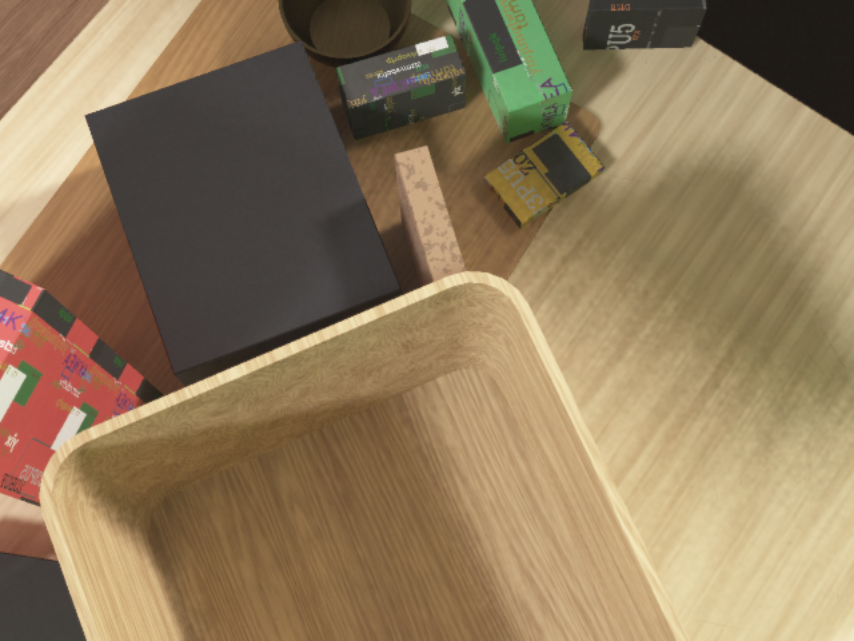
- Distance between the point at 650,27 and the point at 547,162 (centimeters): 10.9 centimeters
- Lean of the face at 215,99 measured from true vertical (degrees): 90°
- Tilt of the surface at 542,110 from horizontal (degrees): 90°
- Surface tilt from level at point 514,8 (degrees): 0°
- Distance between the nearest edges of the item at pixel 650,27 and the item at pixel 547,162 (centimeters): 5.7 centimeters
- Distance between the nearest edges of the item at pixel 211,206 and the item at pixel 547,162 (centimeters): 7.8 centimeters
